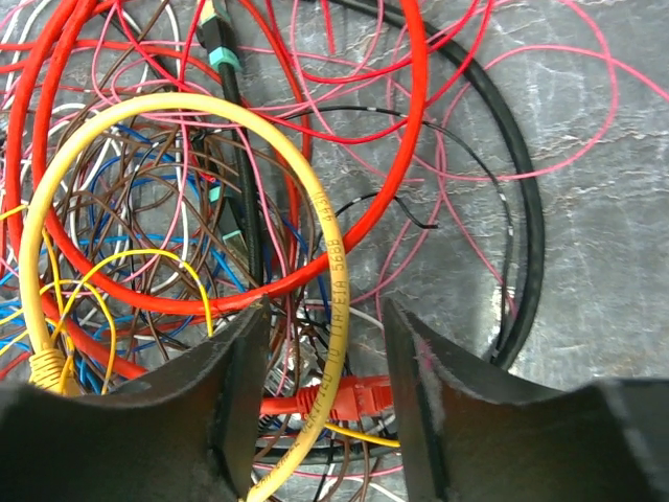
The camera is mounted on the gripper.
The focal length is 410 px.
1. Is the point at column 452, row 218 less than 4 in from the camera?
Nope.
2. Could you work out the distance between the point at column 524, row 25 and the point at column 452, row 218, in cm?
About 7.7 cm.
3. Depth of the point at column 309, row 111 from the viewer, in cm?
About 17.2 cm.
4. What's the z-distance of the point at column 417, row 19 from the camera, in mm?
About 147 mm.
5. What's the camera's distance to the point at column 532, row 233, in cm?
About 14.7 cm.
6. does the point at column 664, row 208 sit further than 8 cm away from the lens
Yep.
